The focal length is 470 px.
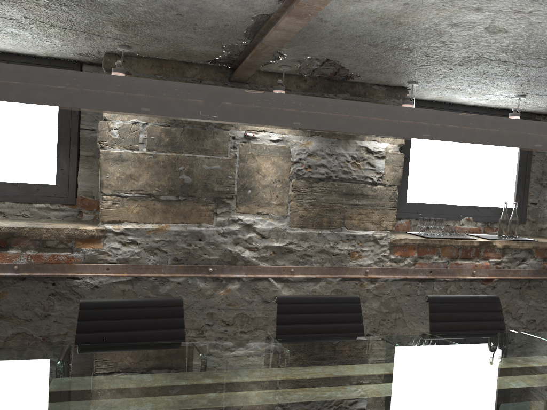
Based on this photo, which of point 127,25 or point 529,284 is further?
point 529,284

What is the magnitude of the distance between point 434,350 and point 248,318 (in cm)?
140

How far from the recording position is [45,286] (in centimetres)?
288

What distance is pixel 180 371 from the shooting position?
1.77 m

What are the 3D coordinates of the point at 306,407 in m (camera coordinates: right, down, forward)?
(0.11, 0.66, 1.55)

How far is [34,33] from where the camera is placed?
257 cm

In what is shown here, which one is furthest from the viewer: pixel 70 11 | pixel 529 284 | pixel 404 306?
pixel 529 284

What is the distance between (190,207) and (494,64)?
6.50ft

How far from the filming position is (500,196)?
413cm

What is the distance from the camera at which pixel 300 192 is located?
3.26 meters

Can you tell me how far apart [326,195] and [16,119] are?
7.00ft

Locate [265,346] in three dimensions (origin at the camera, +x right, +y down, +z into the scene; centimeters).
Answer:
(-4, 62, 208)

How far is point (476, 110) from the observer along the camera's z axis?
13.0 ft

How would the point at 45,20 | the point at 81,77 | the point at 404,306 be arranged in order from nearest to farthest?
the point at 81,77 → the point at 45,20 → the point at 404,306

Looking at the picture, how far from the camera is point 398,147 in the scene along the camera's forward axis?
3.43 metres

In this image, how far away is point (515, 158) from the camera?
163 inches

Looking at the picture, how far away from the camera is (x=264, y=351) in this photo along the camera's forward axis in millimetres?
2020

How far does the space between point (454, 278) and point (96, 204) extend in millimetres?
2684

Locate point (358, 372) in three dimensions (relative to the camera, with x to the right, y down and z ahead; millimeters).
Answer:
(332, 658, 1855)

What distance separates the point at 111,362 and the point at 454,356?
1.45 m

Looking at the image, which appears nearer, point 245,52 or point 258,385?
point 258,385

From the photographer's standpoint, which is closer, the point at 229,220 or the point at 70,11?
the point at 70,11

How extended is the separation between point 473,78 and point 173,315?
2.29 m
